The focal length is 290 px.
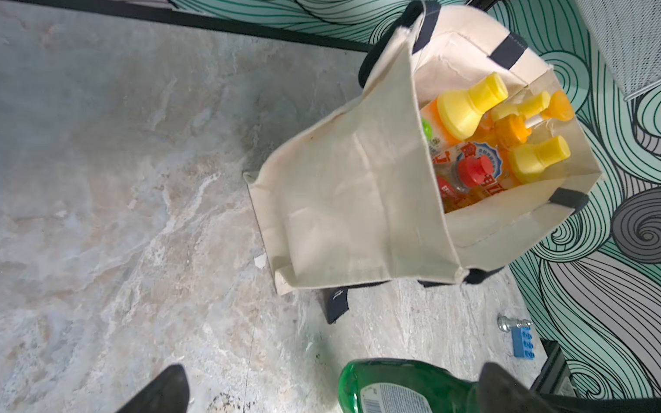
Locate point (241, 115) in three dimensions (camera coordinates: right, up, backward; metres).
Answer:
(-0.121, 0.115, -0.399)

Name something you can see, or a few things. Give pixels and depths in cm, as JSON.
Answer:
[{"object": "cream shopping bag", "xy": [348, 194], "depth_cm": 23.2}]

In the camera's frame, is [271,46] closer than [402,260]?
No

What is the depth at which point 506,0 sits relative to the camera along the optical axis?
63.5 centimetres

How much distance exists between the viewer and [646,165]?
1.726 feet

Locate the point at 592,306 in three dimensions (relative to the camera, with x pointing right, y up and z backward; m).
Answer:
(0.565, -0.202, -0.626)

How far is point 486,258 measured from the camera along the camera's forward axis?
21.5 cm

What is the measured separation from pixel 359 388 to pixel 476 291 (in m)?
0.384

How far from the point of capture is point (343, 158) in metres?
0.227

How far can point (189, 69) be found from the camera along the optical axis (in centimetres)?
37.9

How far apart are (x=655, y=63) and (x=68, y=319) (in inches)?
30.99

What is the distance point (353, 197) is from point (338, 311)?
0.688ft

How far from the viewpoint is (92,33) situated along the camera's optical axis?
328 millimetres

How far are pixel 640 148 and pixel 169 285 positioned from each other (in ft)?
2.567

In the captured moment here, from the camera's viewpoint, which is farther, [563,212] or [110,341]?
[563,212]

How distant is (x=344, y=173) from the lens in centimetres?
23.0

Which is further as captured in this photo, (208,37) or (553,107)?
(208,37)

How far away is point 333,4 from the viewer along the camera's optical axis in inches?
20.70
